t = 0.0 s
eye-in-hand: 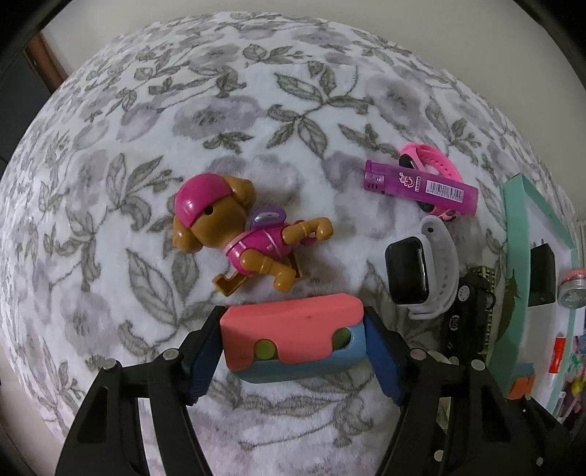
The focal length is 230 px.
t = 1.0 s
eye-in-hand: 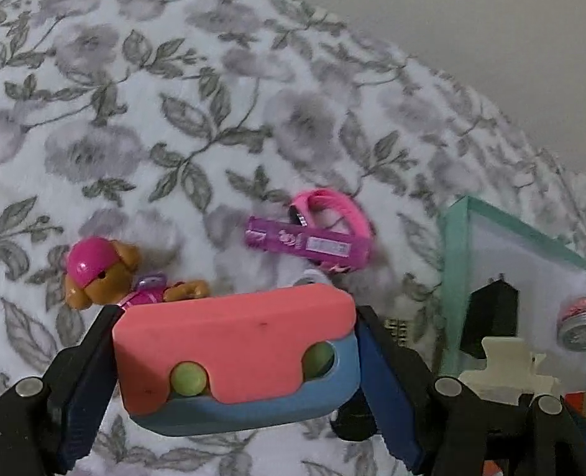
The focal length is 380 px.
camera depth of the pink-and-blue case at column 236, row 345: 10.0 cm
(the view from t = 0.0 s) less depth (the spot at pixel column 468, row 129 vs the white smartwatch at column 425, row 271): the white smartwatch at column 425, row 271
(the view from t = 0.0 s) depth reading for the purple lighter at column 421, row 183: 11.9 cm
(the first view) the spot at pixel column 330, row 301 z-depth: 10.5 cm
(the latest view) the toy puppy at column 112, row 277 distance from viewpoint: 18.8 cm
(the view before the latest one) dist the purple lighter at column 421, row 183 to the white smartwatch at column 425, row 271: 5.8 cm
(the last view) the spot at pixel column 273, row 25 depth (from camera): 34.8 cm
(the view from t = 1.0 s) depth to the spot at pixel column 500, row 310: 25.3 cm
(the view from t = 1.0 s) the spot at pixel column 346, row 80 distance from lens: 34.6 cm
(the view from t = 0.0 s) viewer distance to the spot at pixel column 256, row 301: 12.3 cm
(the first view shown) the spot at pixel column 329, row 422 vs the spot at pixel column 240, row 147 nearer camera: the spot at pixel column 329, row 422
